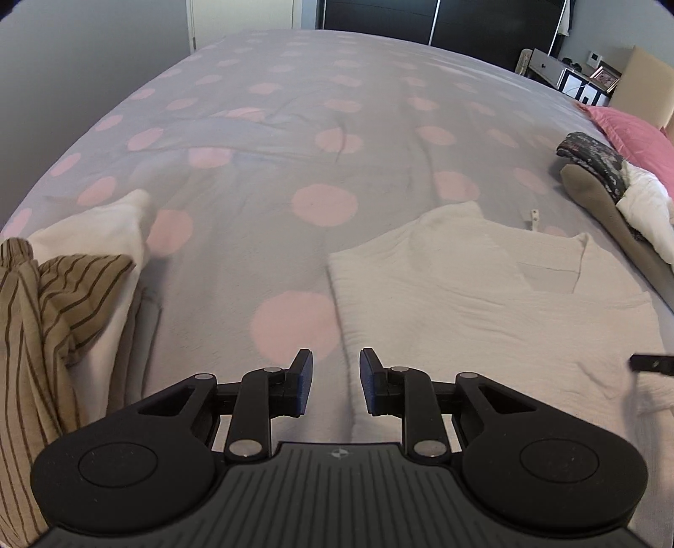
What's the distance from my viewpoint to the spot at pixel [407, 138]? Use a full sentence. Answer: The camera is separated from the spot at pixel [407, 138] by 46.1 cm.
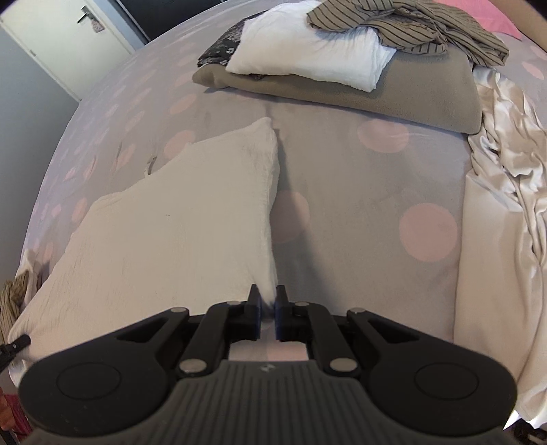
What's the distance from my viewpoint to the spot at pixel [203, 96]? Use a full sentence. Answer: The camera is separated from the spot at pixel [203, 96] by 51.3 cm.
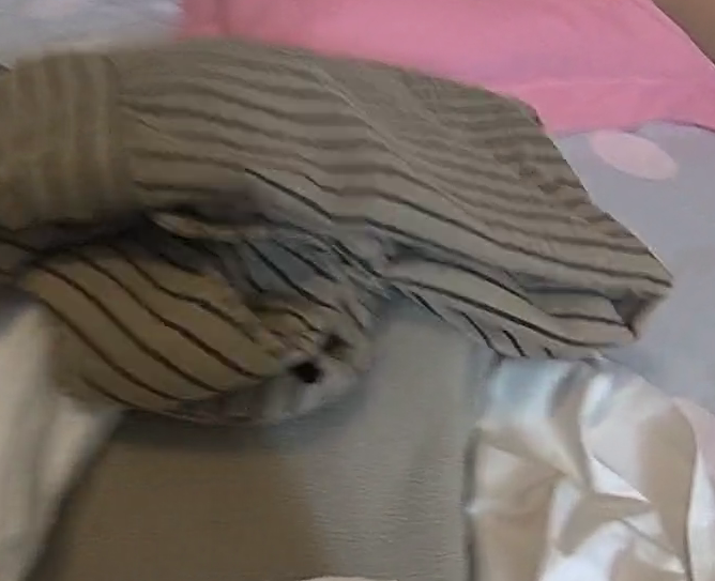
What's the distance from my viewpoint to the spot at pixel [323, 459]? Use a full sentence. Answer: The camera is separated from the spot at pixel [323, 459] by 28.6 cm.
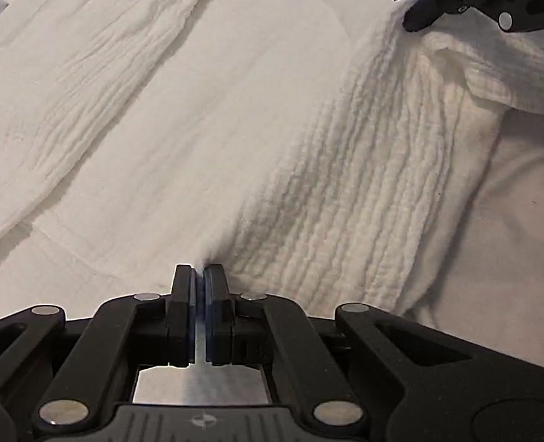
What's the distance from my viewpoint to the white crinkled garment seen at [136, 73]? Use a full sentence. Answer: The camera is separated from the white crinkled garment seen at [136, 73] by 29.5 cm.
